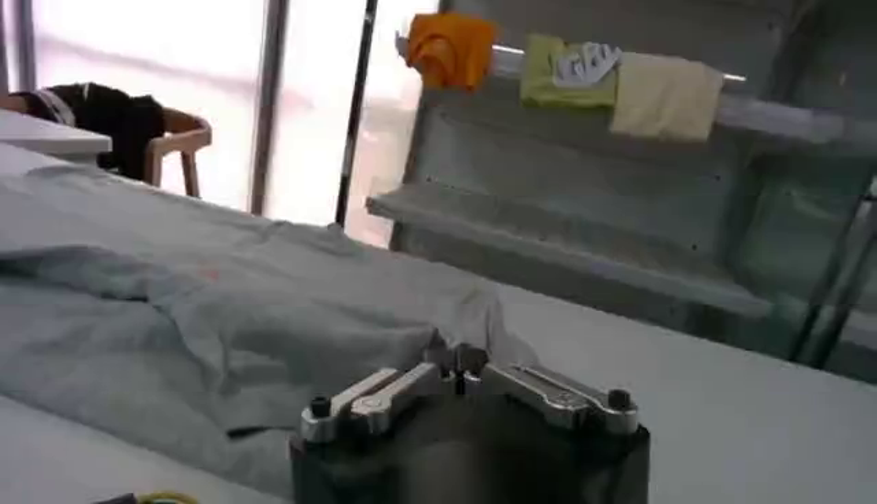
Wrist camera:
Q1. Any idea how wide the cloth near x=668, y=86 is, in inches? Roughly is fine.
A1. 7 in

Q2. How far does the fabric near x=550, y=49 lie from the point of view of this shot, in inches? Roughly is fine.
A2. 36 in

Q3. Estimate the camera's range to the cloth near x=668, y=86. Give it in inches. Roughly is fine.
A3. 35 in

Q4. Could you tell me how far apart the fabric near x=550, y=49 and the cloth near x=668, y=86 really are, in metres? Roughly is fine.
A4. 0.24 m

